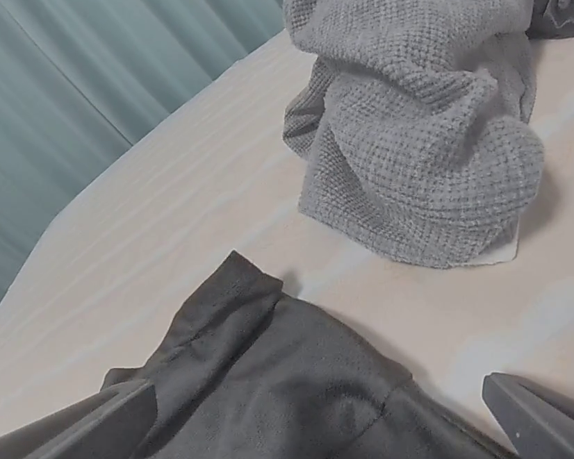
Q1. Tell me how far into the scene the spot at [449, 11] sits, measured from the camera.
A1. Approximately 12.2 cm.

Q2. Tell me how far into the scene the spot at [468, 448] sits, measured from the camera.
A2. Approximately 8.0 cm.

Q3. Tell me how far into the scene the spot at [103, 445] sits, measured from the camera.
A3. Approximately 7.0 cm.

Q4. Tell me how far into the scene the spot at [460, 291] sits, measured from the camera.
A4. Approximately 12.4 cm.

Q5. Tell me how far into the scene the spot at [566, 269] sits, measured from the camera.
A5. Approximately 10.2 cm.

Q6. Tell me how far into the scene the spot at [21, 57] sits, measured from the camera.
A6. Approximately 115.7 cm.

